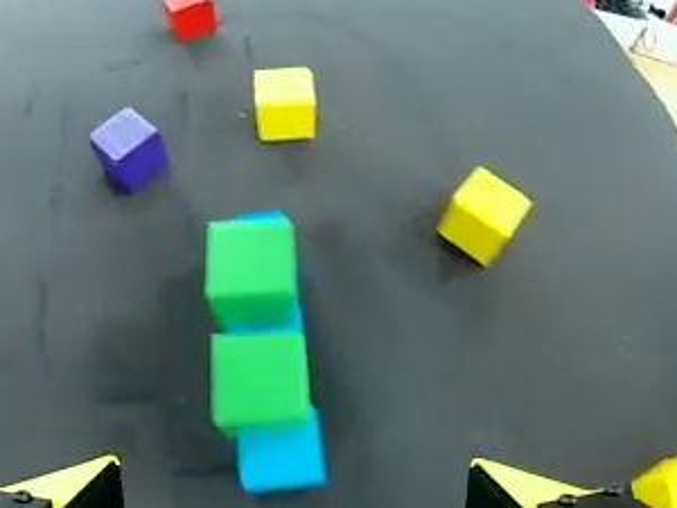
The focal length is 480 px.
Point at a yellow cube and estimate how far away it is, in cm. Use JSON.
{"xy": [488, 208], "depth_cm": 20.7}
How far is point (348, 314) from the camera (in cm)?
22.1
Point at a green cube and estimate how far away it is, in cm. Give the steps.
Pixel: (258, 371)
Endpoints: (213, 384), (308, 380)
Span in pixels = sqrt((308 - 213)^2 + (384 - 380)^2) = 95 px
Real span: about 3.0 cm
Depth = focal length * real span / span in pixels = 480 * 3.0 / 95 = 15.2 cm
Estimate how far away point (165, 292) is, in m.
0.23
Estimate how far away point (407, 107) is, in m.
0.28
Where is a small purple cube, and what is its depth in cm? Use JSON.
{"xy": [127, 145], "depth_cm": 22.8}
